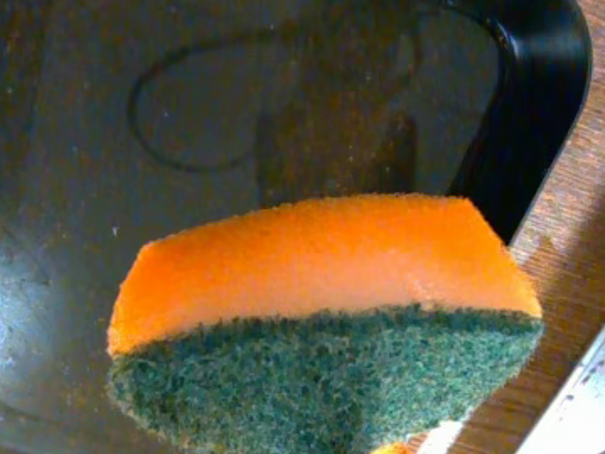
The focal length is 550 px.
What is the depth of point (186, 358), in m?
0.062
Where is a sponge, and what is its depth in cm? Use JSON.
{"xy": [324, 321], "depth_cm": 6.1}
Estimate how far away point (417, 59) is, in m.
0.162
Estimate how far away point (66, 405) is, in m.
0.216
